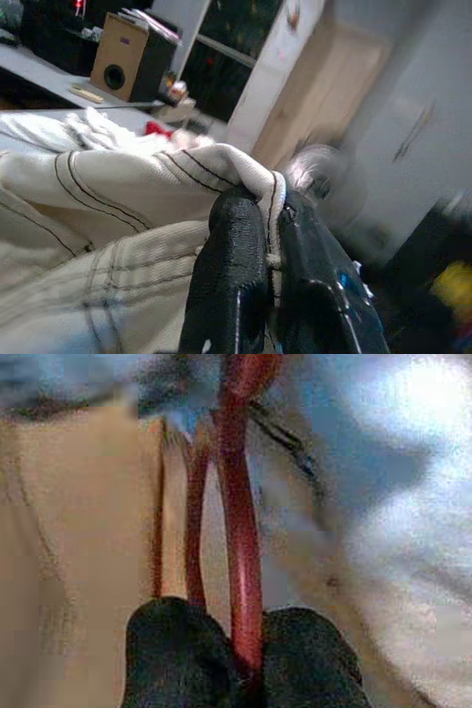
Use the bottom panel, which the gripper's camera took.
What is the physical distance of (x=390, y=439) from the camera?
0.089 metres

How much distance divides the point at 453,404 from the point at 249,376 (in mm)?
27

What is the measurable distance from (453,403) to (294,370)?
0.021 metres

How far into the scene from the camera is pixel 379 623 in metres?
0.120

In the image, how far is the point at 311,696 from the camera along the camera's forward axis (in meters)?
0.077

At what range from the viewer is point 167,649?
3.00 inches

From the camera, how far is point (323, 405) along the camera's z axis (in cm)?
9.1

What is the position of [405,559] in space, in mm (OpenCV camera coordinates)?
(26, 5, 99)

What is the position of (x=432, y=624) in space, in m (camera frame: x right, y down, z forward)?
(0.034, 0.017, 0.113)

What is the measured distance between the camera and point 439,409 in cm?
8.6

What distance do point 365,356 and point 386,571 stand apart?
36 millimetres

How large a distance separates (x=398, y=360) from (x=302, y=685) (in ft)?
0.142

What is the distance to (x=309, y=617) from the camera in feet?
0.294

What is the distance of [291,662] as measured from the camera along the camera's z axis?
0.080 meters

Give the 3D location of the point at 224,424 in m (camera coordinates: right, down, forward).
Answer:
(-0.002, -0.015, 0.094)

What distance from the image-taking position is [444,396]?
0.280ft
